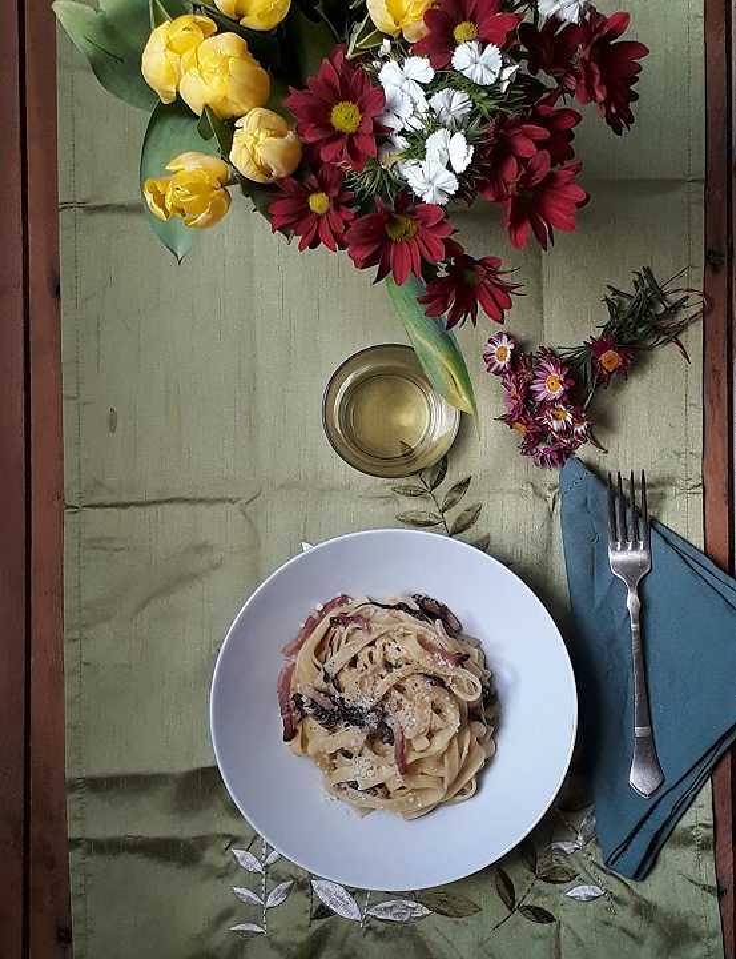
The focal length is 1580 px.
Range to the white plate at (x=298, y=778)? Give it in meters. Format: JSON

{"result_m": 0.957}

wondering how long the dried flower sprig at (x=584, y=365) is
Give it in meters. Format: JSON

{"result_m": 0.138}

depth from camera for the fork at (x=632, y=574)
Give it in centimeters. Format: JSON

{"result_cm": 95.7}

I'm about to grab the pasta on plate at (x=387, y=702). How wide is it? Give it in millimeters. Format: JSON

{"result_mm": 143}

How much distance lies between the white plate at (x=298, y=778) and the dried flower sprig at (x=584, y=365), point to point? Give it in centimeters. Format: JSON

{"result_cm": 30.4}

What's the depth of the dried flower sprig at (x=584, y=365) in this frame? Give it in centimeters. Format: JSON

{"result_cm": 96.0}

